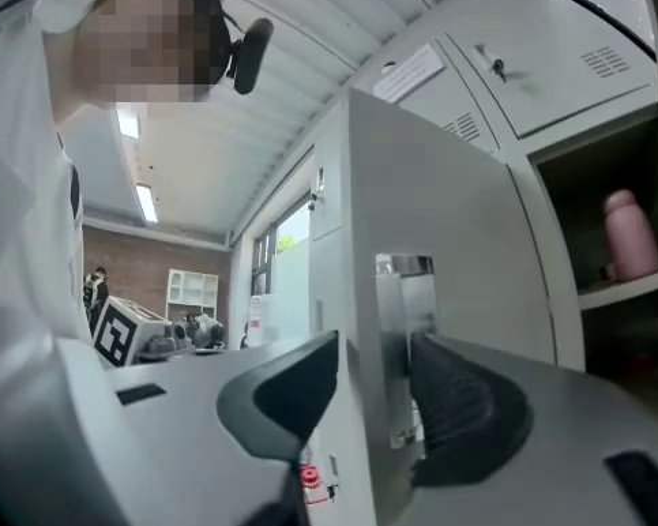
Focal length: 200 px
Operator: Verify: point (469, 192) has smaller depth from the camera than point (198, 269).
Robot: Yes
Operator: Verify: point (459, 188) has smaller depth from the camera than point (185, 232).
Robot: Yes
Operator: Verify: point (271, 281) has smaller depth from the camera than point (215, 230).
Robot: Yes
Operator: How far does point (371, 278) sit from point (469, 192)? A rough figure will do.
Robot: The direct distance between point (469, 192) and point (371, 278) works out to 0.1 m.
